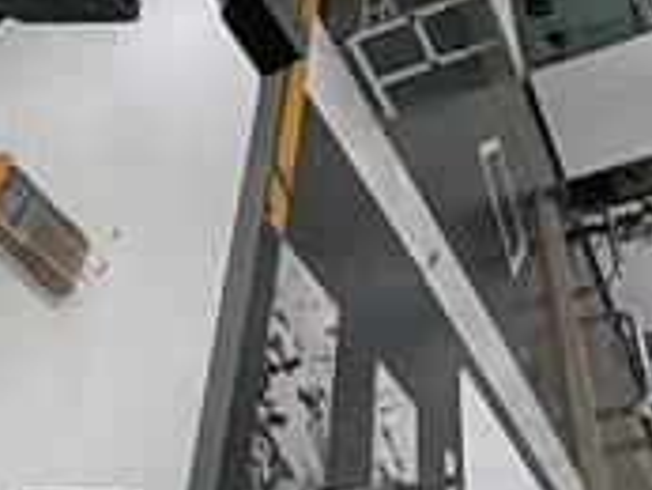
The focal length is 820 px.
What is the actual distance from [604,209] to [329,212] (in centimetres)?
587.5

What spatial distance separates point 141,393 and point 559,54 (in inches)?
312.20

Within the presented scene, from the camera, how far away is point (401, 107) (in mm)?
4464

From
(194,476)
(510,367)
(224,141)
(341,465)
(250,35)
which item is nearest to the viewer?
(250,35)

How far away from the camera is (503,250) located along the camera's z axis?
6.058 metres

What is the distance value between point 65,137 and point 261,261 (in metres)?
1.896

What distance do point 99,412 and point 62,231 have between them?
0.413ft

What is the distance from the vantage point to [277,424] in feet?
7.671

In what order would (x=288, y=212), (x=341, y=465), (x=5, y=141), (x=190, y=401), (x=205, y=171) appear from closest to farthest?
(x=5, y=141), (x=190, y=401), (x=205, y=171), (x=341, y=465), (x=288, y=212)

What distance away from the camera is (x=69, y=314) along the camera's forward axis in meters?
0.587

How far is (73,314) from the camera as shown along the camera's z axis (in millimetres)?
589

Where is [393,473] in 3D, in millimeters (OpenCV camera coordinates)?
(255, 838, 2994)

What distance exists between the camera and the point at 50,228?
0.573m

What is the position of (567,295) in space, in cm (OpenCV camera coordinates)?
(229.4, 48.4, 754.2)

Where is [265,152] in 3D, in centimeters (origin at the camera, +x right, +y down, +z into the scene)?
(-18.8, -30.6, 277.2)

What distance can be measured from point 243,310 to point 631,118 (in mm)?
6709

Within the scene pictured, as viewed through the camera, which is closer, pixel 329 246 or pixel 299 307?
pixel 299 307

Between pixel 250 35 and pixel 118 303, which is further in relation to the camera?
pixel 118 303

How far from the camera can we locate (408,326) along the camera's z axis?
3.594 meters

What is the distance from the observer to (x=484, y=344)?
15.383 ft

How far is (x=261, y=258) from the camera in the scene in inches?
100.09

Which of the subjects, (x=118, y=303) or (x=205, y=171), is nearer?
(x=118, y=303)

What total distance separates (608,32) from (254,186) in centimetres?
625.1
